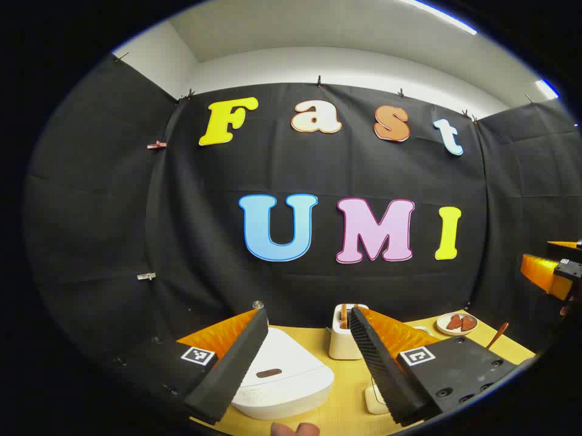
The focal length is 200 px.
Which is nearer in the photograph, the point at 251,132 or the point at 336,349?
the point at 336,349

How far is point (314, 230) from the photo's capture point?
0.778 metres

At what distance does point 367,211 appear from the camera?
759mm

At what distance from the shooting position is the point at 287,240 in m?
0.785

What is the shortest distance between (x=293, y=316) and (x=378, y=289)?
1.319ft

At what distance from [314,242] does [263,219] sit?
0.779ft

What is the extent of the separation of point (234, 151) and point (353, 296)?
91.4cm

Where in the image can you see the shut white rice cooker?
(282,378)

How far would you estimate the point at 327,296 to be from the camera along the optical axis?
0.754m

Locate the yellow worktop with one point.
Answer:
(342,394)

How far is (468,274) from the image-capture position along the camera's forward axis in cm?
66.7

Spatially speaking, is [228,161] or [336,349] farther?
[228,161]

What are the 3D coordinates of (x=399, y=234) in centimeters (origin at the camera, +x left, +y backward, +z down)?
(-46.1, -73.4, 8.0)

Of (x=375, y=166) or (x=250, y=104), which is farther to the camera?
(x=250, y=104)

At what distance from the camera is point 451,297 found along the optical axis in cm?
67.3

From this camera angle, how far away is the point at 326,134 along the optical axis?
80.1 cm

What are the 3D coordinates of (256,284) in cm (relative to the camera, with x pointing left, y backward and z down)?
(15.1, -78.0, 32.5)

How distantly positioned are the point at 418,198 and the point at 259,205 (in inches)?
27.63

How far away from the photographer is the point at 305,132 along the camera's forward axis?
2.659 feet
